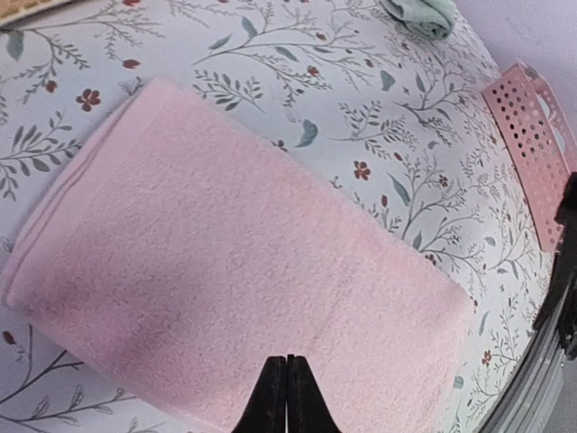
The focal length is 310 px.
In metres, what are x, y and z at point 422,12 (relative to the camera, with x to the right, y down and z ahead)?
(0.176, -0.258, 0.312)

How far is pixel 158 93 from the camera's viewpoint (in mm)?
171

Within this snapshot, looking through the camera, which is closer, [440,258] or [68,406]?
[68,406]

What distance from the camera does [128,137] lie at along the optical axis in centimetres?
15.6

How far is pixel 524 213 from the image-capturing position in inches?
13.64

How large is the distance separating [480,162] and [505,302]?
6.59 inches

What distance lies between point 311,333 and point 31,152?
195mm

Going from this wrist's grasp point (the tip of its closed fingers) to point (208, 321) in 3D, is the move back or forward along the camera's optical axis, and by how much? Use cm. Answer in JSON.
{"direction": "forward", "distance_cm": 5.3}

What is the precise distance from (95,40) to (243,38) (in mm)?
116

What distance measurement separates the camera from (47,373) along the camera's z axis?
109mm

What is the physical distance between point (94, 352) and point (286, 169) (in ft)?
0.50

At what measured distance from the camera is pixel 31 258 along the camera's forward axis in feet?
0.39

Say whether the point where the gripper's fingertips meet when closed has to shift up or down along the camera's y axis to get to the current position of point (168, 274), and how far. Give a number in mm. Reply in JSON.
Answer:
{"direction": "up", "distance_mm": 20}

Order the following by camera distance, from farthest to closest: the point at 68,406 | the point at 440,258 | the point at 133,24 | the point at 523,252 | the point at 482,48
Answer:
the point at 482,48
the point at 523,252
the point at 440,258
the point at 133,24
the point at 68,406

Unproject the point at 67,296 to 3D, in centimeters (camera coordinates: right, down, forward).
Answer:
(-10.8, 4.1, 12.2)

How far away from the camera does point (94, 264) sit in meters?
0.13

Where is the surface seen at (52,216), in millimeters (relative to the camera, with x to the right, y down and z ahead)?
(-121, 2, 129)

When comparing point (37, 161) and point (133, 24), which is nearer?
point (37, 161)

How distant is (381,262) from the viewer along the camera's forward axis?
199mm

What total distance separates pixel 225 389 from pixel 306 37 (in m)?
0.28

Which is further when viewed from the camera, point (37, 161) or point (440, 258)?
point (440, 258)

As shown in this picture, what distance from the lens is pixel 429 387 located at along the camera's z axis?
18.7cm

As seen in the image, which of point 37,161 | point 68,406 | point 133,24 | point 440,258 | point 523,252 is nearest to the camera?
point 68,406

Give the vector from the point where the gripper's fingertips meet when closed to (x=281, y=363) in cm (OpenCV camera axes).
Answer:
(-0.2, -0.6, -0.8)

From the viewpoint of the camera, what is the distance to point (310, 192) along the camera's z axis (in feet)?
0.63

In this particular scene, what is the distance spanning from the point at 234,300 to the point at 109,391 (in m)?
0.09

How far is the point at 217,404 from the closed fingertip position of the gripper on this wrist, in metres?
0.07
